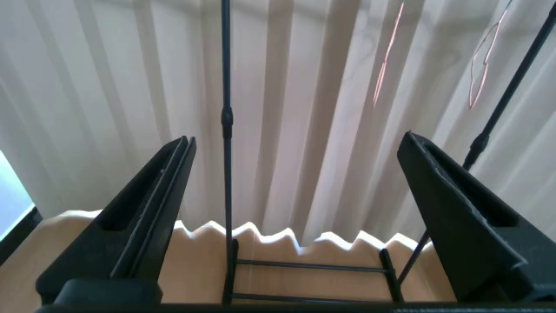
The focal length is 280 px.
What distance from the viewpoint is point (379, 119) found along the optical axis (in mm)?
1059

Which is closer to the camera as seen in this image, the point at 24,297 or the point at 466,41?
the point at 466,41

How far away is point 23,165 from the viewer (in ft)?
4.194

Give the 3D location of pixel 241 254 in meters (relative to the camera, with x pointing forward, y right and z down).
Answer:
(1.398, -0.177, 0.484)

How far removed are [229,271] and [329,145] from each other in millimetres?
697

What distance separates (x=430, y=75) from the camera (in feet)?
3.205

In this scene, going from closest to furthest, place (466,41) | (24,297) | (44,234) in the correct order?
1. (466,41)
2. (24,297)
3. (44,234)

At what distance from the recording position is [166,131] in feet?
3.661

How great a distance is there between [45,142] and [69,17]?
1.923 ft

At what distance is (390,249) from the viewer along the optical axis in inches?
58.72

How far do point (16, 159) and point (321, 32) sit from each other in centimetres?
140.0

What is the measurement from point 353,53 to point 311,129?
330mm

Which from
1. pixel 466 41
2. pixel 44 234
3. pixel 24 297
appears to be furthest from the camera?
pixel 44 234

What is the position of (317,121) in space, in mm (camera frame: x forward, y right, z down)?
(1071, 150, -128)

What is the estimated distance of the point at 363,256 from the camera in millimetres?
1444

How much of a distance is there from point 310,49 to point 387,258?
3.537 feet

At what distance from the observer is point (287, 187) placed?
1.268 meters

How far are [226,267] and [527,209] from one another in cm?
143.7

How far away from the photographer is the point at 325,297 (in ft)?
4.107

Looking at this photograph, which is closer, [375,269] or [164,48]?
[164,48]

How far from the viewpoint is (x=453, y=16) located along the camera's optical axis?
2.808 ft

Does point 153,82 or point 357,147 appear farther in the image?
point 357,147

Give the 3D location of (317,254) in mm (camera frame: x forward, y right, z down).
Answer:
(1431, 201, 495)
